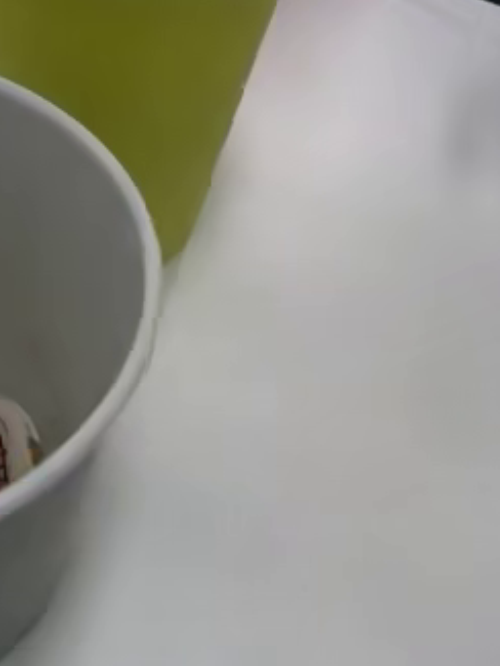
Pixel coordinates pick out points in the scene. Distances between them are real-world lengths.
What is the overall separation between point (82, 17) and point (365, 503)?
0.312 metres

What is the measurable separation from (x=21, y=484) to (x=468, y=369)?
42.7 centimetres

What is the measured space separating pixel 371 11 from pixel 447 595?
62.0cm

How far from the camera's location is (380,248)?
24.99 inches

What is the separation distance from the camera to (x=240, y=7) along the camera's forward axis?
1.319 feet

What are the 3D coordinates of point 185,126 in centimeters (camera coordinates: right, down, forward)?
(-3.6, -11.5, 45.8)

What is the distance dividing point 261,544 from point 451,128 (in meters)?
0.463

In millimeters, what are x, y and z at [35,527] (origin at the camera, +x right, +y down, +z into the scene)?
(-68, 62, 251)

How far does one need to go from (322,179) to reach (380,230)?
66 mm

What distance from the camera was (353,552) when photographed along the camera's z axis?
469 mm

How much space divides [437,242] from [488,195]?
8.9 cm

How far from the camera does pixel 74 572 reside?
0.426m

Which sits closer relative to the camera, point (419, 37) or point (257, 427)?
point (257, 427)

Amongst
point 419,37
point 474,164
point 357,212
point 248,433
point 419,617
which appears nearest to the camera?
point 419,617

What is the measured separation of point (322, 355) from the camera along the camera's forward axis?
21.91 inches

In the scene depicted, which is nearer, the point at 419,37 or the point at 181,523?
the point at 181,523

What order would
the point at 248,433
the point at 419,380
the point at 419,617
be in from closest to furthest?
the point at 419,617, the point at 248,433, the point at 419,380

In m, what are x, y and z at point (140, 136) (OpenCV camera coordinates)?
(-0.060, -0.107, 0.449)

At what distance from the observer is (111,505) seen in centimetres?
45.6

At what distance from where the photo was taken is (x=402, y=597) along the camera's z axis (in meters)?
0.458

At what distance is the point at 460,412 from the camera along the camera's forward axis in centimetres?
55.2

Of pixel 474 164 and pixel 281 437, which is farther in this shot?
pixel 474 164

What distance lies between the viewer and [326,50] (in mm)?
789
